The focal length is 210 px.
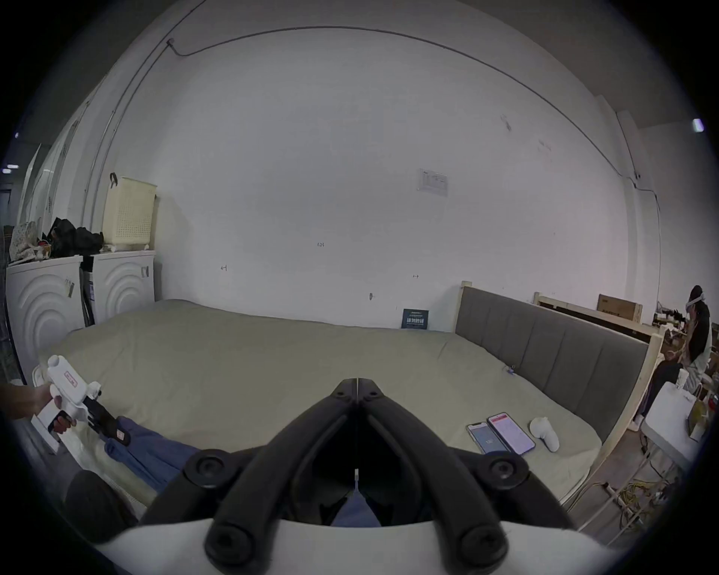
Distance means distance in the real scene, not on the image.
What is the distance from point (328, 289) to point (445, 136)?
53.89 inches

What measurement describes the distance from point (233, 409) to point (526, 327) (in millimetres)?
1037

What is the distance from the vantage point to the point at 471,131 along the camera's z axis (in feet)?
3.953

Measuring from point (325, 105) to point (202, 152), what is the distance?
3.132 feet

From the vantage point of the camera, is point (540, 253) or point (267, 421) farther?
point (540, 253)

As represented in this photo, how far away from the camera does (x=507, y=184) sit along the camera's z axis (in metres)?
1.289

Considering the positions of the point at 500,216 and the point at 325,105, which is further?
the point at 500,216

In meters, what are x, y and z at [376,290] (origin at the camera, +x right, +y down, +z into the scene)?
(0.106, 0.014, 1.317)

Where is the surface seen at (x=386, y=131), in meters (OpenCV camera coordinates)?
(0.182, -1.048, 1.170)

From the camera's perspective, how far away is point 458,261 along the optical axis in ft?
4.393

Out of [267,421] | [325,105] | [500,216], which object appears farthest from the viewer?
[500,216]

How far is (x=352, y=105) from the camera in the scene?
111.7cm

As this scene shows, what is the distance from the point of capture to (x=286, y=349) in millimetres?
825

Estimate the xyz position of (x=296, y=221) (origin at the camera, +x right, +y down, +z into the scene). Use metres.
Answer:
(-0.385, -0.404, 1.216)

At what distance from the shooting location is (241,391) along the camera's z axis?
49.8 centimetres

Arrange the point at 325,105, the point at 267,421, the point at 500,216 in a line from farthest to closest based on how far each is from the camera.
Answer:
the point at 500,216, the point at 325,105, the point at 267,421

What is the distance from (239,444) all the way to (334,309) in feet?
3.314

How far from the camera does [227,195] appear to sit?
114.5 centimetres

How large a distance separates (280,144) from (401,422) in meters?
1.541

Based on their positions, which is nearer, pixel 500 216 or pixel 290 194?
pixel 290 194

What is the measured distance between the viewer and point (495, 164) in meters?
1.260

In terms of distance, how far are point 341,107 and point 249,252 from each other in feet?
3.814

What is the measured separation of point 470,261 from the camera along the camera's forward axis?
1347 mm
